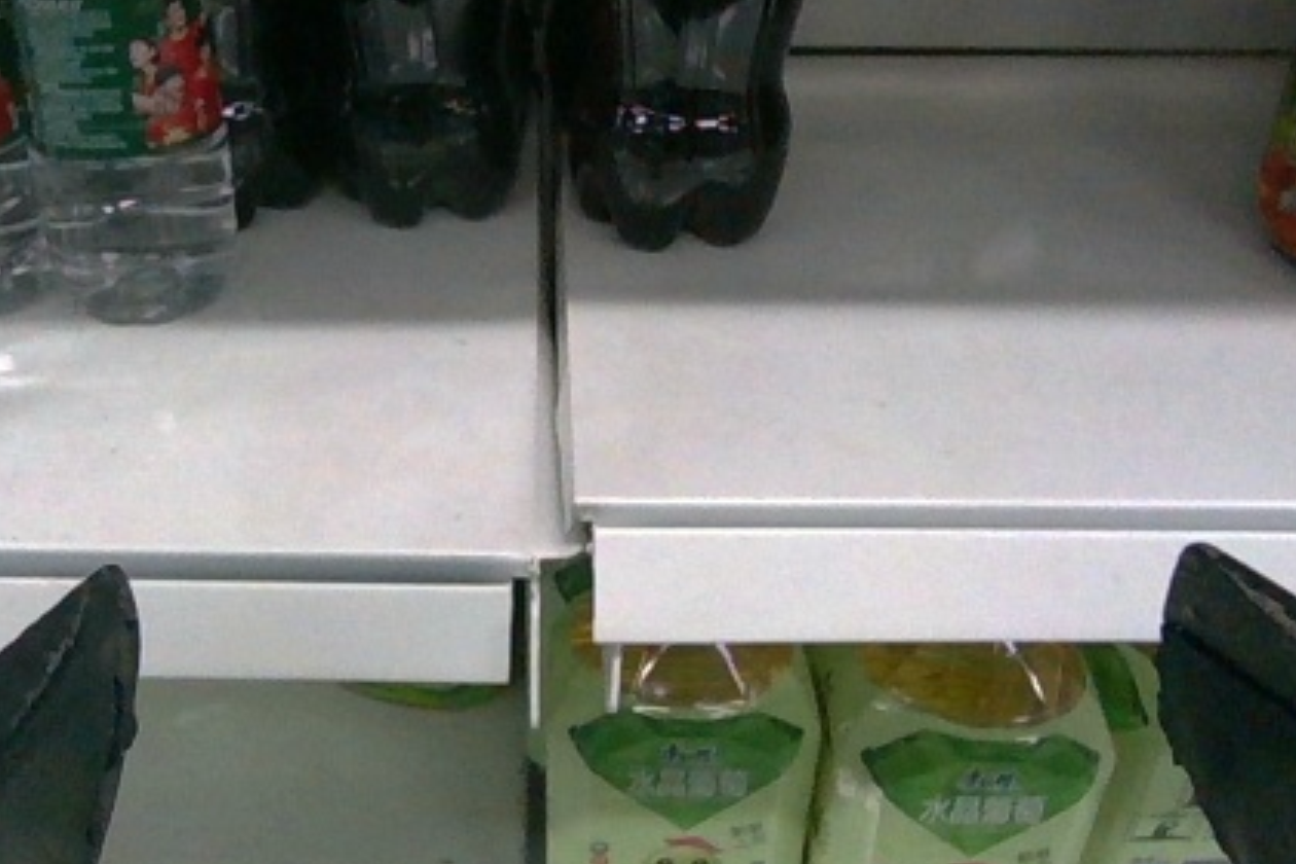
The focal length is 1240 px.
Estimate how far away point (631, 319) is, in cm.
41.0
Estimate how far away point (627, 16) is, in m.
0.41
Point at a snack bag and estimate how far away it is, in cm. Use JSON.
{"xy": [970, 748], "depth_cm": 39.9}
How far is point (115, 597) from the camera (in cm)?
9.5
